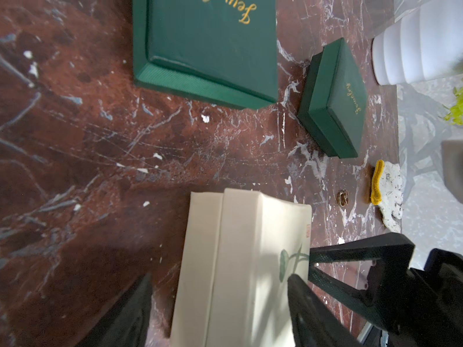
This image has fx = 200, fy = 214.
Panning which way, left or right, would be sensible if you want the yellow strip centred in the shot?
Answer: right
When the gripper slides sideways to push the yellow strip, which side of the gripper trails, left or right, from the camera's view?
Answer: left
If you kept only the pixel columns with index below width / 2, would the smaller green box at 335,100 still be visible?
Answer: no
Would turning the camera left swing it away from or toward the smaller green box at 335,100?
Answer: away from
